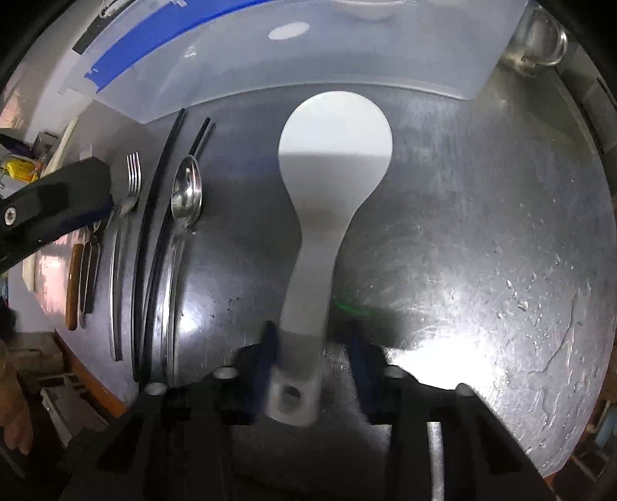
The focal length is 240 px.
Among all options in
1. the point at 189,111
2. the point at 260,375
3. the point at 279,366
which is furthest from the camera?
the point at 189,111

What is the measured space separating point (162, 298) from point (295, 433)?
0.414 feet

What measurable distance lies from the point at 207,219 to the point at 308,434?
0.477 feet

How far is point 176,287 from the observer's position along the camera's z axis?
142 mm

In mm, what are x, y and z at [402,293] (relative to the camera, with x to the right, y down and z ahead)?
(47, 14, 110)

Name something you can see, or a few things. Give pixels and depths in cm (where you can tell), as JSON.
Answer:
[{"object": "clear plastic bin", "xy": [293, 66]}, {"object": "white rice paddle", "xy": [332, 162], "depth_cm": 12.3}, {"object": "metal cup", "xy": [540, 39]}]

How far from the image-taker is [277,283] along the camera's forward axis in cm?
12.5

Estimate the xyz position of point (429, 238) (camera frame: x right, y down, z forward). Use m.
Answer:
(0.062, -0.014, 0.109)

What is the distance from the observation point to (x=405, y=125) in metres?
0.117

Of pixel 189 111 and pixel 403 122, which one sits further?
pixel 189 111

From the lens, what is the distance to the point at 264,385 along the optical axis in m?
0.085

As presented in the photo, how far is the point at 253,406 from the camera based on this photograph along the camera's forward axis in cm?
6.8

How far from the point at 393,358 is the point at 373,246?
0.058 m

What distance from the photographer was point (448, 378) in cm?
9.8

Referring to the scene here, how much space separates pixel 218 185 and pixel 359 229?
0.311 feet

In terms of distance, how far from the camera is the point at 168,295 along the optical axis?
0.471 feet

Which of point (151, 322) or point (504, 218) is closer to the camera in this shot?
point (504, 218)

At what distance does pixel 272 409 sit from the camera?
10.9 cm
